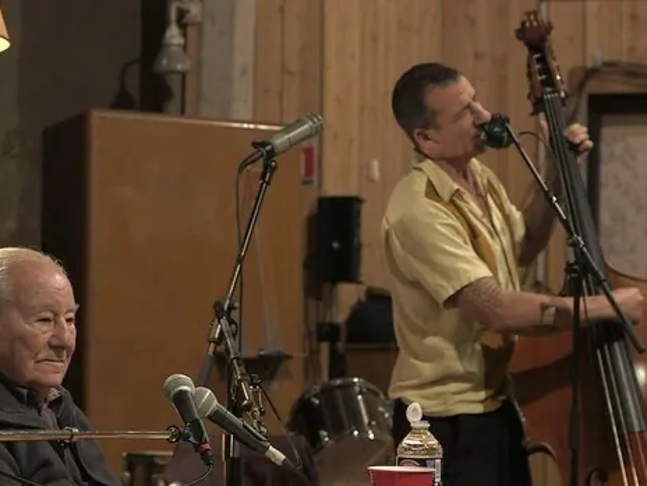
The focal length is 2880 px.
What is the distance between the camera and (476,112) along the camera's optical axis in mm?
6859

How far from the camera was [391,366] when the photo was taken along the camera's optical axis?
11.4 m

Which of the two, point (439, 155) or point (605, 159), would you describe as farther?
point (605, 159)

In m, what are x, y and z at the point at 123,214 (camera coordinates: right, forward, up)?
(-0.69, 9.94, 0.10)

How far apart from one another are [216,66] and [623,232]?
76.1 inches

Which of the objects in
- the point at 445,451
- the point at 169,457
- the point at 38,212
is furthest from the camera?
the point at 38,212

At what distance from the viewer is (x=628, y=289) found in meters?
6.54

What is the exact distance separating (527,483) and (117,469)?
325cm

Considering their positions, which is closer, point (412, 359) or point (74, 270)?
point (412, 359)

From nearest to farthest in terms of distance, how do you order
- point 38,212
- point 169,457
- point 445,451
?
point 445,451, point 169,457, point 38,212

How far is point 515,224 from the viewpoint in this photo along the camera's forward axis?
23.5 ft

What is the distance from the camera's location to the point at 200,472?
23.0 feet

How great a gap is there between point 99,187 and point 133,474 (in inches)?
54.1

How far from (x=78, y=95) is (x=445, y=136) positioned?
14.2 ft

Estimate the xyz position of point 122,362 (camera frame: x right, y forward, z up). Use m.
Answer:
(-0.69, 9.84, -0.41)

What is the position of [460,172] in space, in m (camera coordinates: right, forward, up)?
(0.33, 6.96, 0.17)

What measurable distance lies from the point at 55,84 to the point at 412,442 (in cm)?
607

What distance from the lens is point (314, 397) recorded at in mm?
9860

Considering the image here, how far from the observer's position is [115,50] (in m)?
11.2

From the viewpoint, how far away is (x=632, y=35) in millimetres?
11833

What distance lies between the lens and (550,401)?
6587 millimetres

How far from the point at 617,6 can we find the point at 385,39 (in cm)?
96

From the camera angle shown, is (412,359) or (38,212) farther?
(38,212)
